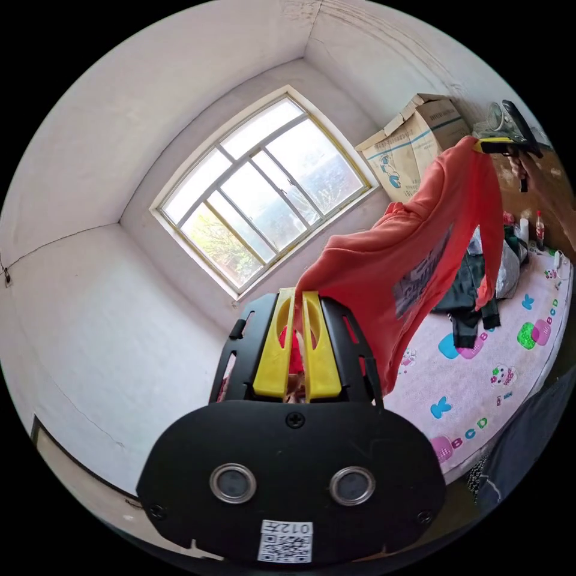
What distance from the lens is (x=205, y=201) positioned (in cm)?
191.7

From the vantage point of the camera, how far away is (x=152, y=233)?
1830 millimetres

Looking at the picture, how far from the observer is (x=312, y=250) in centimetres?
220.4

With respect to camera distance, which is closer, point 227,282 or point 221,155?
point 221,155

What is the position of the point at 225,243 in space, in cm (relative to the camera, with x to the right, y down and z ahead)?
(-92.8, -71.2, 226.4)

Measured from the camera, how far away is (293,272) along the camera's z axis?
91.82 inches

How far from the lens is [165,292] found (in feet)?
6.783

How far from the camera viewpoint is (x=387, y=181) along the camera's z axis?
4.998 ft

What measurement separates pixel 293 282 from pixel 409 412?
199.7cm

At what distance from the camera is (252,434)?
4.2cm

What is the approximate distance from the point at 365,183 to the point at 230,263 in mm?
2318

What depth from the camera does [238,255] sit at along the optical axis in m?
2.370

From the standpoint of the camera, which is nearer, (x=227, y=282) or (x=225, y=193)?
(x=225, y=193)

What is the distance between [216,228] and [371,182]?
228.7 centimetres

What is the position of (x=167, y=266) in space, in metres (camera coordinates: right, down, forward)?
(-1.819, -0.406, 2.099)

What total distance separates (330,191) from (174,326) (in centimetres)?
284.1

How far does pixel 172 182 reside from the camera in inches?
61.98

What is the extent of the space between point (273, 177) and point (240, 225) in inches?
30.60

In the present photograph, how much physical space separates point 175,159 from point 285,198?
1.494 meters

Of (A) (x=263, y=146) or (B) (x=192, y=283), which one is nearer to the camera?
(A) (x=263, y=146)

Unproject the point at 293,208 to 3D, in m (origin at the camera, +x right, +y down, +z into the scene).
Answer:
(0.050, -1.148, 2.119)
